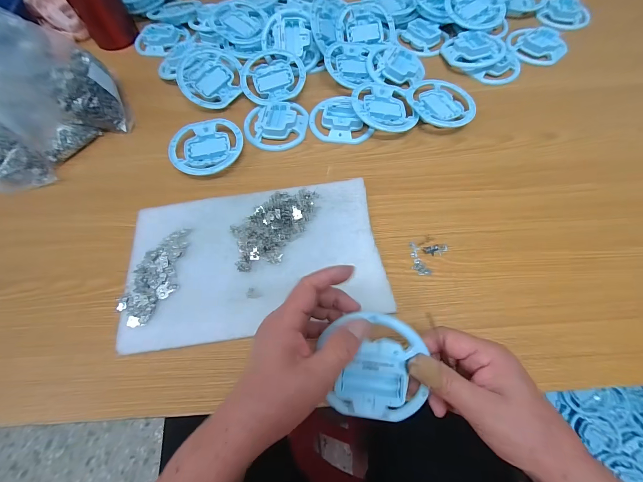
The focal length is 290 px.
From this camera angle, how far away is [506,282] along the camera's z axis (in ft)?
1.133

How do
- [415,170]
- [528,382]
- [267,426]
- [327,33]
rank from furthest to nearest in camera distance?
1. [327,33]
2. [415,170]
3. [528,382]
4. [267,426]

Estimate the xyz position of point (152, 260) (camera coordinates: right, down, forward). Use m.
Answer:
(-0.209, 0.024, 0.363)

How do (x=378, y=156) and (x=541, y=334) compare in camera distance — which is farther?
(x=378, y=156)

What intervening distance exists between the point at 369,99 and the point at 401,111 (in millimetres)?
53

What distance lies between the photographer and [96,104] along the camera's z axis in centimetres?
44.5

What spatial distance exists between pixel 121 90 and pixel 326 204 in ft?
1.436

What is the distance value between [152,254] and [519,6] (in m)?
0.821

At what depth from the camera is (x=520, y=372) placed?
0.761 ft

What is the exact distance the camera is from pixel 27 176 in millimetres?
428

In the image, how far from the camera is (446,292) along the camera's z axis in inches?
13.50

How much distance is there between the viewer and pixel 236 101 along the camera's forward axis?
497 mm

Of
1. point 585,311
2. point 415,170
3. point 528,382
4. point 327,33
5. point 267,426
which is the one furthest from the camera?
point 327,33

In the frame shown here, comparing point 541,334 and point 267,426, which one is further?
point 541,334

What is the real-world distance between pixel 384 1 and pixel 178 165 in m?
0.505

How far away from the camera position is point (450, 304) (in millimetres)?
336

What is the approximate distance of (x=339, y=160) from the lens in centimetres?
43.6

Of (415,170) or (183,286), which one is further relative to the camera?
(415,170)

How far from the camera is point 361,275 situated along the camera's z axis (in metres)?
0.348

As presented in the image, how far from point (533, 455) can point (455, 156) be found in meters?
0.357

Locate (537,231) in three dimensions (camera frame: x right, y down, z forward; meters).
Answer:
(0.273, -0.012, 0.371)

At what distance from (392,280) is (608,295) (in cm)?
23.4

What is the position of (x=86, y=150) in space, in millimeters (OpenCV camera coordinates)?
(-375, -144, 467)
